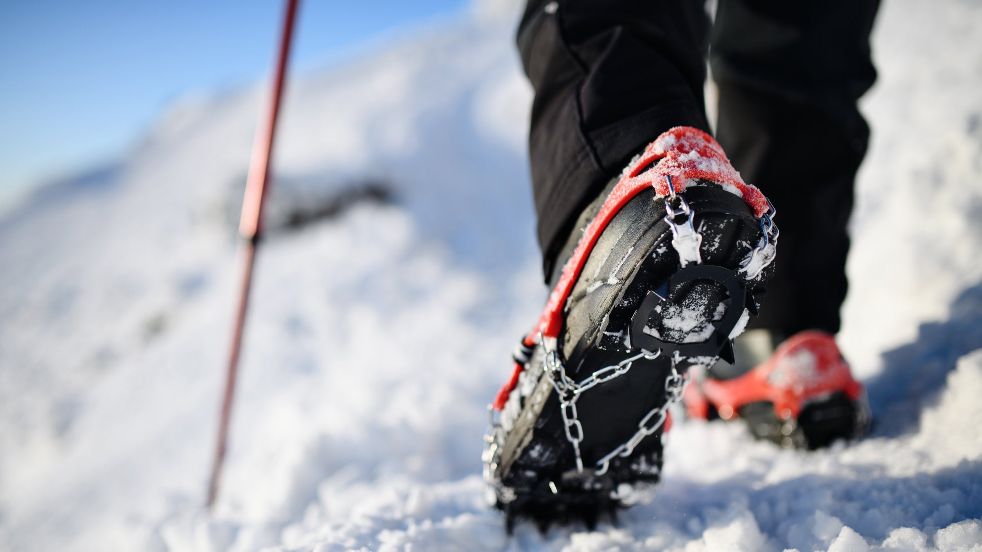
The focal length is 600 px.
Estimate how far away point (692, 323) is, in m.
0.318
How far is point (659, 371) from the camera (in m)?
0.365
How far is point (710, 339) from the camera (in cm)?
32.8
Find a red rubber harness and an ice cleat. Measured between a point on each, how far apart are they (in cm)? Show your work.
Red rubber harness: pixel (636, 178), depth ≈ 32.9 cm
Ice cleat: pixel (627, 333), depth ≈ 32.9 cm
Difference in the image plane ≈ 8.5 cm
Depth difference = 32.9 − 32.9 = 0.0 cm
Straight-line distance = √(difference in the image plane² + depth difference²) = √(8.5² + 0.0²) = 8.5 cm
